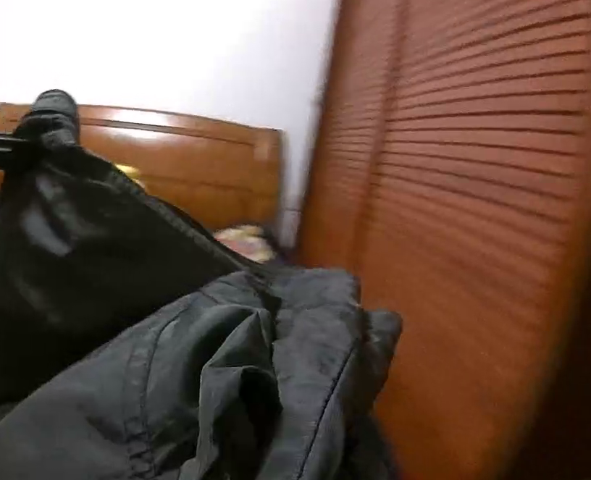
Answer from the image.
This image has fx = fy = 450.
<question>Which has the larger distance to the camera, pixel 267,240 or pixel 287,145?
(a) pixel 287,145
(b) pixel 267,240</question>
<answer>(a) pixel 287,145</answer>
<question>how far apart pixel 32,233 and pixel 267,240
(a) 6.95 meters
(b) 1.56 meters
(c) 3.29 meters</question>
<answer>(b) 1.56 meters</answer>
<question>What is the depth value of pixel 32,233?
(a) 0.22 meters
(b) 0.46 meters
(c) 0.97 meters
(d) 2.04 meters</question>
<answer>(a) 0.22 meters</answer>
<question>What's the as-the-crow-flies distance from pixel 287,145 to pixel 1,230?
(a) 1.98 meters
(b) 0.90 meters
(c) 1.34 meters</question>
<answer>(a) 1.98 meters</answer>
<question>Are the camera and pixel 408,12 separated by more than 2.1 meters?
(a) Yes
(b) No</question>
<answer>(b) No</answer>
<question>camera to pixel 340,124 distance pls
(a) 0.75 meters
(b) 1.50 meters
(c) 0.38 meters
(d) 0.19 meters</question>
<answer>(b) 1.50 meters</answer>
<question>For this image, determine the depth of pixel 207,129.
(a) 3.52 meters
(b) 2.01 meters</question>
<answer>(b) 2.01 meters</answer>
